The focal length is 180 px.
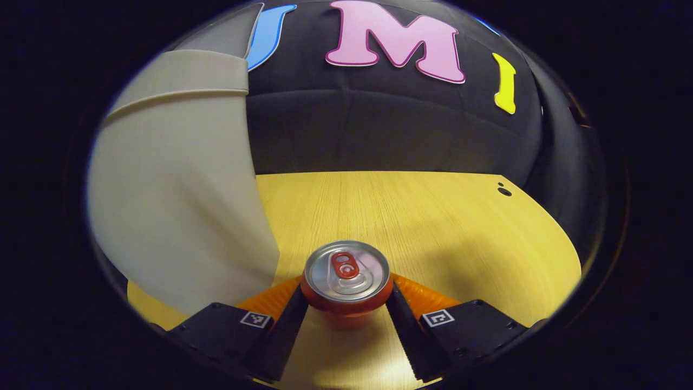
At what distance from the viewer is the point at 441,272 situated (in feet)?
0.686

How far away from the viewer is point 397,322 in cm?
8.3

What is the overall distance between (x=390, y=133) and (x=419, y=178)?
165 mm

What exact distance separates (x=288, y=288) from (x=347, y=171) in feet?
1.385

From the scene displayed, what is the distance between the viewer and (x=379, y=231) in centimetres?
29.7

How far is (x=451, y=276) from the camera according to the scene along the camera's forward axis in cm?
20.0

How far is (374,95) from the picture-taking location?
33.0 centimetres

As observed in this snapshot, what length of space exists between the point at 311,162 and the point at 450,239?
15.63 inches

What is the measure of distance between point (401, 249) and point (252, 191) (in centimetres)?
23.3

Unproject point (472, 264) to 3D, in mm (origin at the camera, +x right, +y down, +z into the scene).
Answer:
(207, 120, 210)

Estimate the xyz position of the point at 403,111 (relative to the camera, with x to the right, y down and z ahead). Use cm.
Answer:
(13.9, -24.7, 36.2)

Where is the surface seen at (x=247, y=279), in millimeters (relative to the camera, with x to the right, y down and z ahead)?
(-112, 102, 153)

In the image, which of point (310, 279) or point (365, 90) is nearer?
point (310, 279)

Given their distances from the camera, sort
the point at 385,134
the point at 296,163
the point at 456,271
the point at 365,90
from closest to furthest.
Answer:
the point at 456,271 < the point at 365,90 < the point at 385,134 < the point at 296,163

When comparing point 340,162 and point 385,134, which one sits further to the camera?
point 340,162

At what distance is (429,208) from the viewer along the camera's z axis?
0.342m

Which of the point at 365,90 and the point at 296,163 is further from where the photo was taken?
the point at 296,163

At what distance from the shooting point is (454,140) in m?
0.423

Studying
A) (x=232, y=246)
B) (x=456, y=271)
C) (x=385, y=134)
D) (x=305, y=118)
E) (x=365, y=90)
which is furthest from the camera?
(x=385, y=134)

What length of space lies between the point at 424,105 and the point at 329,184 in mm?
341

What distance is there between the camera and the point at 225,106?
101 millimetres

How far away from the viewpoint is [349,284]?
0.321 ft

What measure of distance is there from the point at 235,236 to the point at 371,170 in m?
0.424
